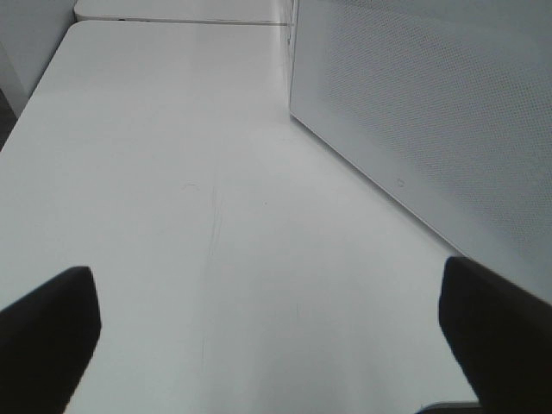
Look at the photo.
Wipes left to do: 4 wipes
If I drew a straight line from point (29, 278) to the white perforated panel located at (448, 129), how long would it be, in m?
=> 0.389
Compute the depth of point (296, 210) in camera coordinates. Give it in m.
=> 0.446
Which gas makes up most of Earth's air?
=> Nitrogen
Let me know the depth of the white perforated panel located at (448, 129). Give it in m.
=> 0.355
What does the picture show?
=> A bare white tabletop with a grey, finely textured panel at the upper right and dark gripper fingers at the lower corners.
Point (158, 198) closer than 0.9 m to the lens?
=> yes
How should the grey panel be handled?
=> Approach it slowly and avoid knocking or scraping its surface.
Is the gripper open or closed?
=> Wide open
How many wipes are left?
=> There are 4 wipes left.
